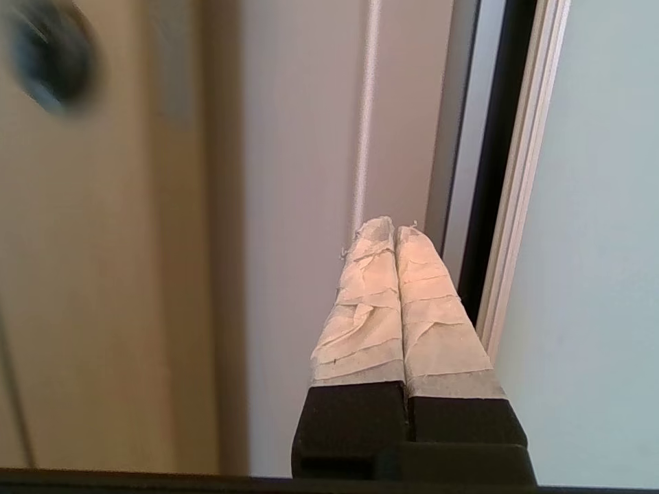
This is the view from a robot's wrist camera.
Q: What distance is there between the surface at x=527, y=302 and the surface at x=524, y=347? (in centimeters)
A: approximately 3.9 cm
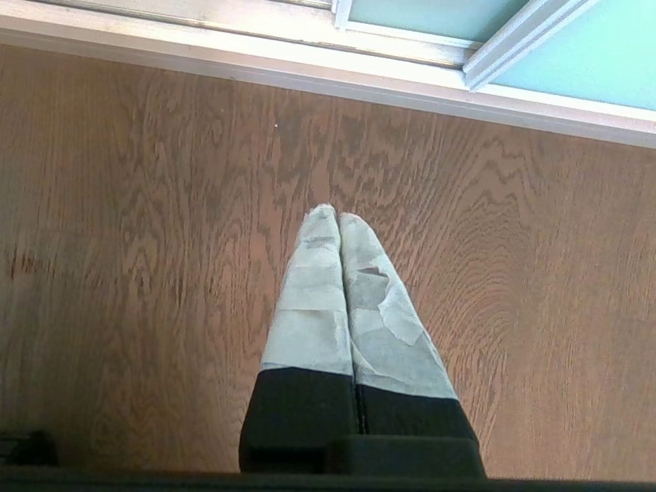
Q: What distance is there between the surface at x=28, y=145 and the surface at x=655, y=93? (in centimeters)
A: approximately 71.8 cm
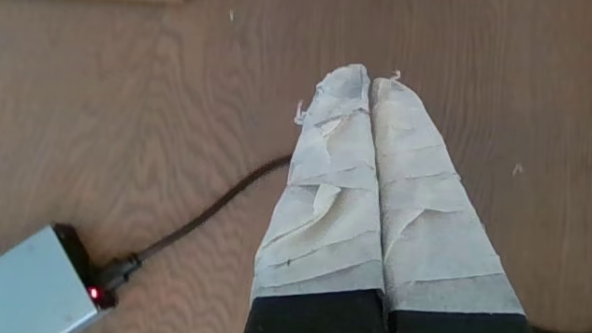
Q: What distance is there between the surface at x=132, y=324 and the surface at x=203, y=52? (in centimeters)
A: approximately 31.4 cm
